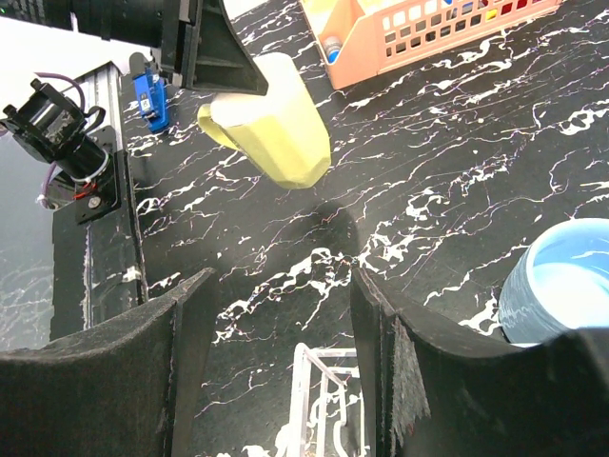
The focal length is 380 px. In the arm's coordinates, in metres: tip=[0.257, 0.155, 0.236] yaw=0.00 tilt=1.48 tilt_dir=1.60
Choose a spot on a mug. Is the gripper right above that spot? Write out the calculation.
Mug: at (276, 128)
Where the gripper would land: (358, 386)
Error right in the picture ≈ -0.034 m
Error up in the picture ≈ 0.181 m
Picture right, in the arm's axes = (cos(yaw), sin(yaw)) = (cos(0.00), sin(0.00)) = (1.000, 0.000)
Picture up, in the arm's axes = (-sin(yaw), cos(yaw)) = (0.000, 1.000)
Move = error right · picture right + error up · picture up = -0.034 · (1.000, 0.000) + 0.181 · (0.000, 1.000) = (-0.034, 0.181) m
Target = tip + move = (0.257, 0.155) + (-0.034, 0.181) = (0.223, 0.336) m
Distance to move = √((-0.034)² + 0.181²) = 0.184 m
Lined up (within 0.02 m)? 0.184 ≥ 0.02, so no
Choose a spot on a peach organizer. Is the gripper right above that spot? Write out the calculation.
Peach organizer: at (382, 35)
Where the gripper would land: (358, 386)
Error right in the picture ≈ 0.078 m
Error up in the picture ≈ 0.410 m
Picture right, in the arm's axes = (cos(yaw), sin(yaw)) = (cos(0.00), sin(0.00)) = (1.000, 0.000)
Picture up, in the arm's axes = (-sin(yaw), cos(yaw)) = (0.000, 1.000)
Move = error right · picture right + error up · picture up = 0.078 · (1.000, 0.000) + 0.410 · (0.000, 1.000) = (0.078, 0.410) m
Target = tip + move = (0.257, 0.155) + (0.078, 0.410) = (0.335, 0.565) m
Distance to move = √(0.078² + 0.410²) = 0.417 m
Lined up (within 0.02 m)? 0.417 ≥ 0.02, so no
